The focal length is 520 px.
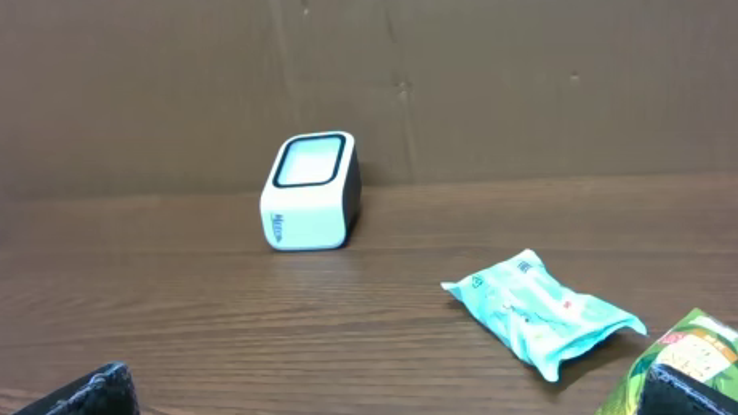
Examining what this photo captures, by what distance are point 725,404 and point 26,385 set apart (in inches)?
19.53

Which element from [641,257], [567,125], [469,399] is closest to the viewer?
[469,399]

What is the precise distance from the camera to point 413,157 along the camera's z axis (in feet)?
2.142

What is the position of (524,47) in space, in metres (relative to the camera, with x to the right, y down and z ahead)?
(0.168, -0.173, 0.554)

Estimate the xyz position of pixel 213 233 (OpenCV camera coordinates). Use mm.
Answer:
(-186, 31, 630)

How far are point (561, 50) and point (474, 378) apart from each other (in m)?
0.367

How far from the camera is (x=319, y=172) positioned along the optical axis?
54.9 centimetres

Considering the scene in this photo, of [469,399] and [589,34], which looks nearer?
[469,399]

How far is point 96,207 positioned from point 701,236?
2.564ft

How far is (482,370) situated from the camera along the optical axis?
352 millimetres

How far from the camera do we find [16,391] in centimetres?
42.3

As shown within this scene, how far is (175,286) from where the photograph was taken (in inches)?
20.97

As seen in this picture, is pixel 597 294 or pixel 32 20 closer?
pixel 597 294

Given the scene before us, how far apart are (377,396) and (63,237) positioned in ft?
1.822

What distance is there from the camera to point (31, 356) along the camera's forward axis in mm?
463

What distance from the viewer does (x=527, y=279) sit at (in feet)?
1.279

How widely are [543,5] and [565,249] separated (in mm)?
255

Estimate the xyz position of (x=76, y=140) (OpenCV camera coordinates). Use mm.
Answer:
(-459, -106, 823)

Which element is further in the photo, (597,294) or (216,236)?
(216,236)

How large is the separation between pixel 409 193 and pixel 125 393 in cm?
55.4

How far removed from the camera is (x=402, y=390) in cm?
35.0

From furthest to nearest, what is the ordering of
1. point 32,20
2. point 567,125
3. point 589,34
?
1. point 32,20
2. point 567,125
3. point 589,34

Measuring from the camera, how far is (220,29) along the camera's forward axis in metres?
0.659
